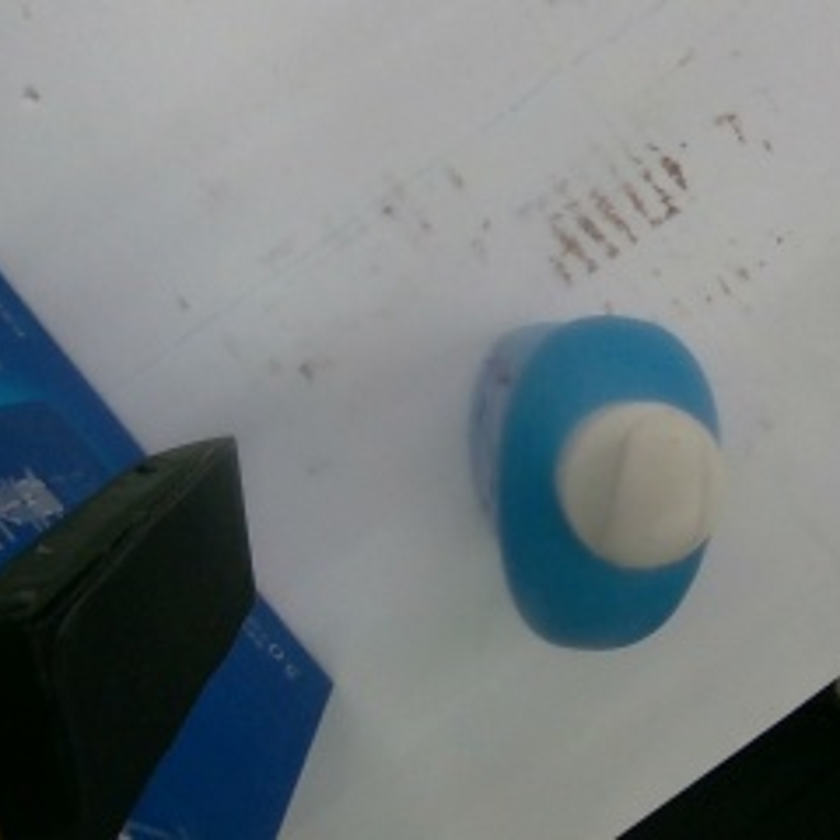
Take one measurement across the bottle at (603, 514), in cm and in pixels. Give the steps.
Physical span: about 7.9 cm
Opposite edges: (579, 319), (620, 645)
Span in the image = sqrt((620 - 579)^2 + (645 - 319)^2) = 329 px
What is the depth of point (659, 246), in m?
0.33
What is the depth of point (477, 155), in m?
0.32
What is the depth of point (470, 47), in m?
0.32
